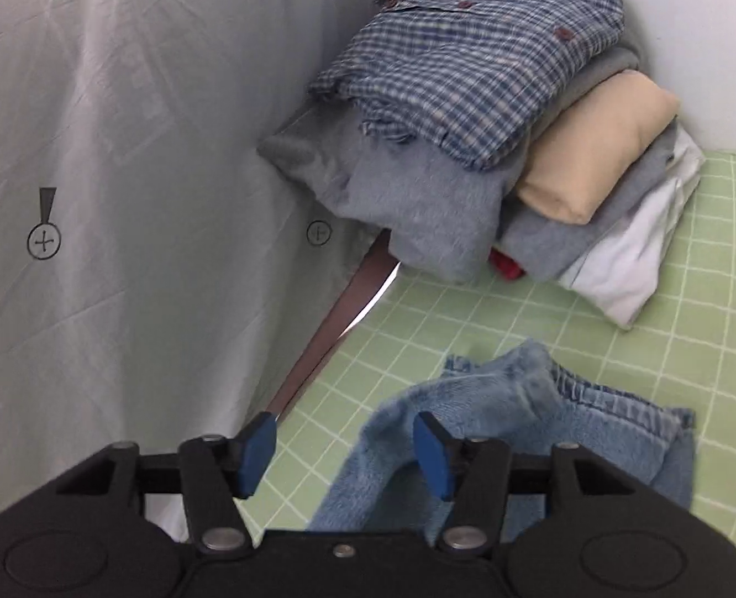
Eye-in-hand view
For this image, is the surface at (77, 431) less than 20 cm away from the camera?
Nope.
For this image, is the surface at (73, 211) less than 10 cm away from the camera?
Nope.
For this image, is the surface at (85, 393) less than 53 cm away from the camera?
Yep.
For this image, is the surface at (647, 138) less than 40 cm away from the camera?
Yep.
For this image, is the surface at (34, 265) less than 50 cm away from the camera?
Yep.
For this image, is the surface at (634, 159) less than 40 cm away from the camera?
Yep.
